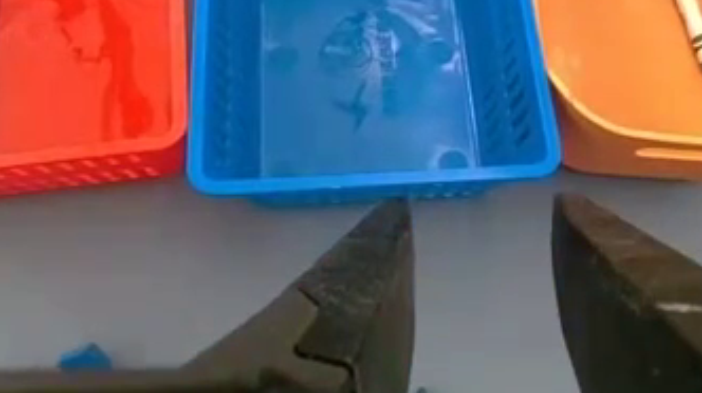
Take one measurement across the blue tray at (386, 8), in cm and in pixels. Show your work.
Physical size ~ 11.1 cm
Edge pixels: (195, 8), (531, 8)
Size in the image = 531 - 195 = 336 px
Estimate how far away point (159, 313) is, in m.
0.236
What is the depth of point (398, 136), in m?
0.269
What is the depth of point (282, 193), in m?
0.204
